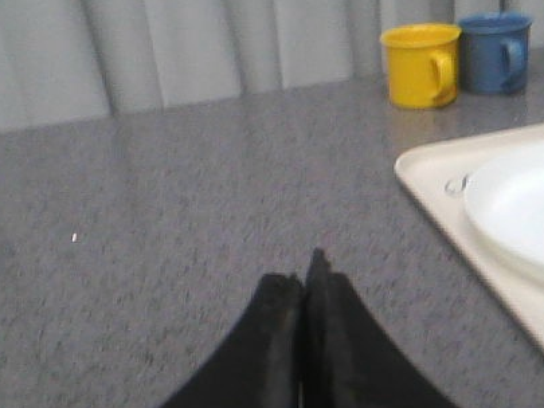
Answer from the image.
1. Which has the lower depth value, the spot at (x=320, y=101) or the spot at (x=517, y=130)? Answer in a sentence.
The spot at (x=517, y=130) is in front.
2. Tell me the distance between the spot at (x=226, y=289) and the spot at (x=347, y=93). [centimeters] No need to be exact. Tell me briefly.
Estimated: 38 cm.
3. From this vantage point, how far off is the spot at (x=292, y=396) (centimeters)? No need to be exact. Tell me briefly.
Approximately 8 cm.
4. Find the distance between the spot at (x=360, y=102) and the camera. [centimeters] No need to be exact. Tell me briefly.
Roughly 68 cm.
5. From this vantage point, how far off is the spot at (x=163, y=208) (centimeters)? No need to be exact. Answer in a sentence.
It's roughly 51 cm from the lens.
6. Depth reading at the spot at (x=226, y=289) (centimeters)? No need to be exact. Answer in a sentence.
The spot at (x=226, y=289) sits about 40 cm away.
